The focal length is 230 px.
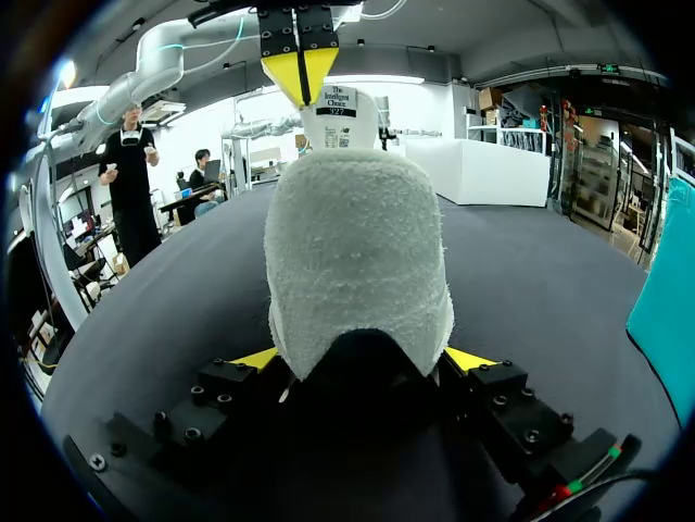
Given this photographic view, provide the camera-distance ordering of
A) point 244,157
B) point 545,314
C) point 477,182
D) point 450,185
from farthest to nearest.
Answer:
point 244,157, point 450,185, point 477,182, point 545,314

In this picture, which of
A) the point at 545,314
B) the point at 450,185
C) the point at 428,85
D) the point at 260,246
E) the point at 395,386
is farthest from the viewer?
the point at 428,85

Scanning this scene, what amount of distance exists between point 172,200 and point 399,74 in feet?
14.905

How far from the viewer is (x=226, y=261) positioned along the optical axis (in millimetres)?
265

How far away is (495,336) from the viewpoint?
138 millimetres

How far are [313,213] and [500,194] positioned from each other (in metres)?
0.520

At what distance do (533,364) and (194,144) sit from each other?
19.173ft

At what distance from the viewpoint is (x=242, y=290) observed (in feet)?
0.668

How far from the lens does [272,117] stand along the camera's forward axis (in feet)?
4.660

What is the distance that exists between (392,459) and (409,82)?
5429 millimetres

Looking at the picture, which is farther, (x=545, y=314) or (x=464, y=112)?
(x=464, y=112)

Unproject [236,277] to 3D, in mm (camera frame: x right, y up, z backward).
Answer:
(-142, -11, -227)

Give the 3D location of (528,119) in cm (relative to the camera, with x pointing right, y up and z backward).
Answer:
(239.4, 215.8, -213.1)

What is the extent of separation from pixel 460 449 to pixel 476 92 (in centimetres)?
584.8

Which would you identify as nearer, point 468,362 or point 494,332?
point 468,362

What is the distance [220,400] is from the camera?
0.056m

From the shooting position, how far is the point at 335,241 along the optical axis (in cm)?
6.1

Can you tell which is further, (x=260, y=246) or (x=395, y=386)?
(x=260, y=246)

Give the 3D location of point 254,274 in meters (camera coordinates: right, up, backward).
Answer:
(-0.120, -0.008, -0.231)

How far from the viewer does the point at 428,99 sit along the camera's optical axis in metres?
3.757

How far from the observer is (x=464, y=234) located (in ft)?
0.985

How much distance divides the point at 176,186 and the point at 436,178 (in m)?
5.650

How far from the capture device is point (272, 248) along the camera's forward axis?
6.6cm
